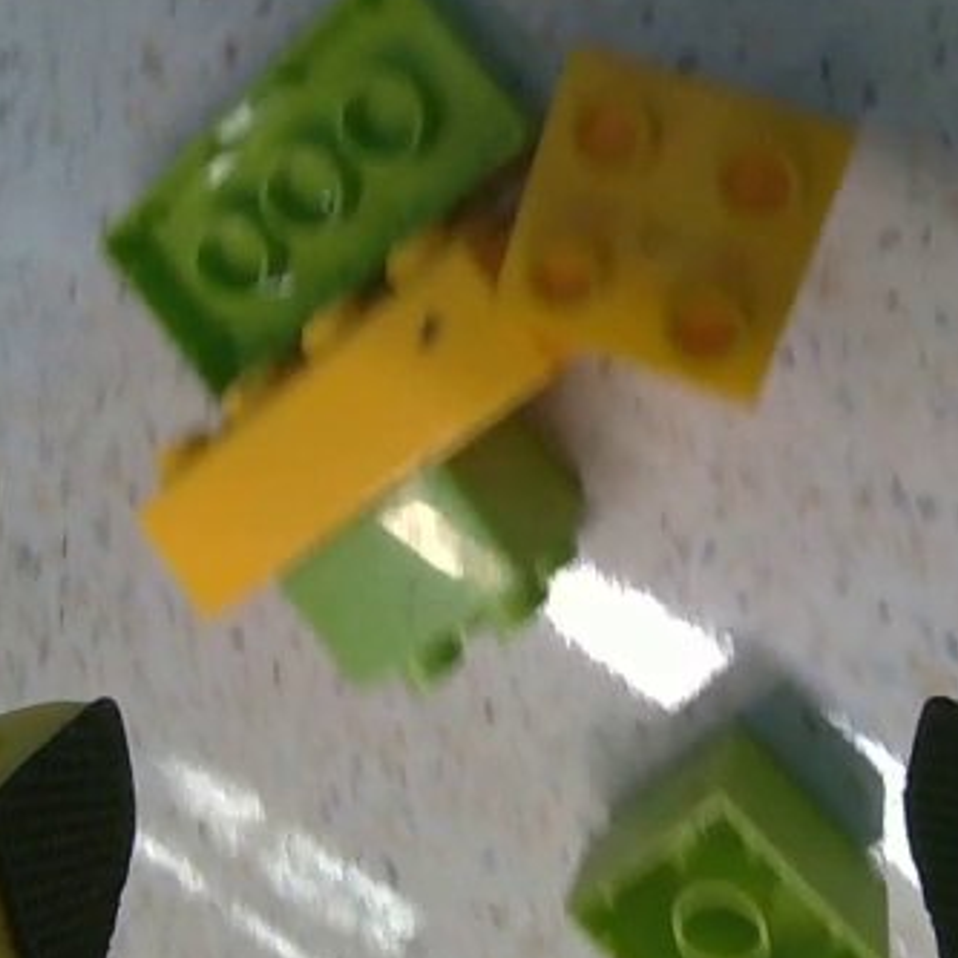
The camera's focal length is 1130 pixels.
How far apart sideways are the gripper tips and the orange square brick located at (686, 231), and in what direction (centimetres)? right 1.8 centimetres
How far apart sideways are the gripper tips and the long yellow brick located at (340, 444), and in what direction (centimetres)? left 2.2 centimetres
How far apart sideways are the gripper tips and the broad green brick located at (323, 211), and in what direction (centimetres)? left 2.8 centimetres
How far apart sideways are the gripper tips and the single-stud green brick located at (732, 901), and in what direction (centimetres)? right 3.0 centimetres
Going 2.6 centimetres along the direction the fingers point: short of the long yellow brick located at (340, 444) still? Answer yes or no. yes
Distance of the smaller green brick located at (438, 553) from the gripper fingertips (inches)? about 2.1 inches
